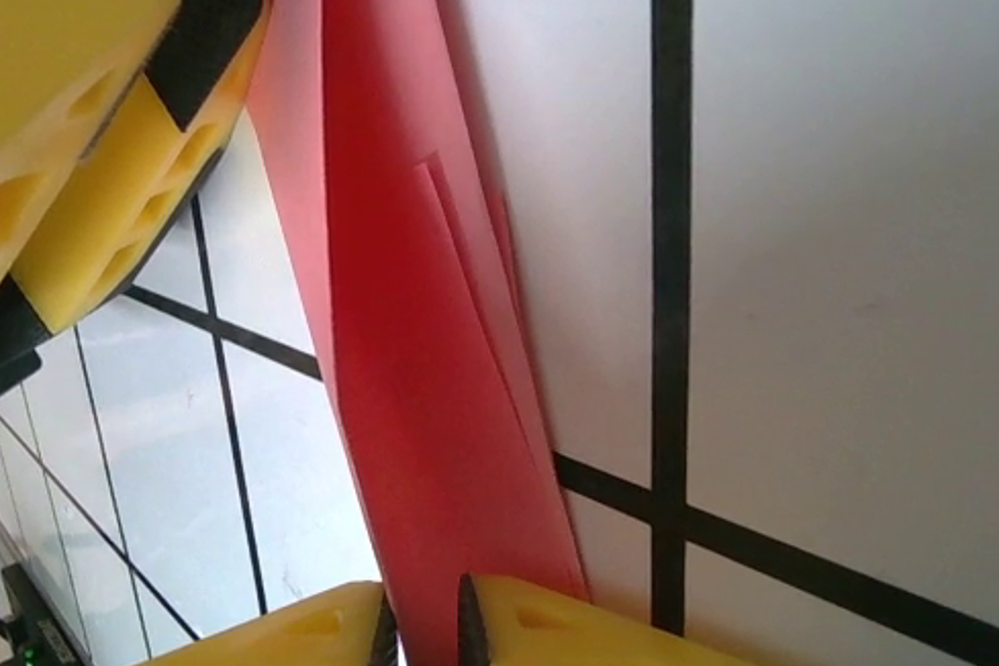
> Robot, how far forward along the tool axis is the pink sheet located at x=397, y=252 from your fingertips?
1.7 cm
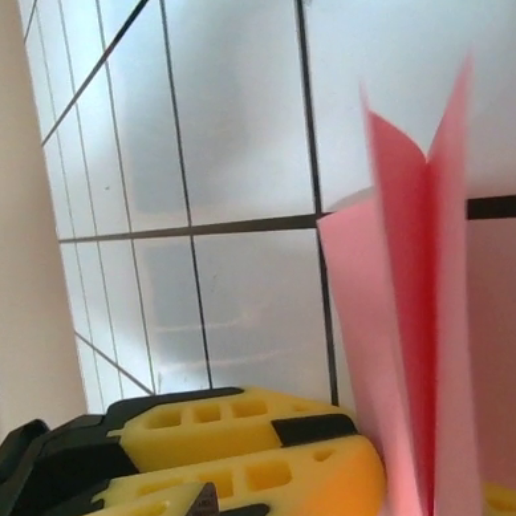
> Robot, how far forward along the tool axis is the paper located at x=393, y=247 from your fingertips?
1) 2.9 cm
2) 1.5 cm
1) 2.9 cm
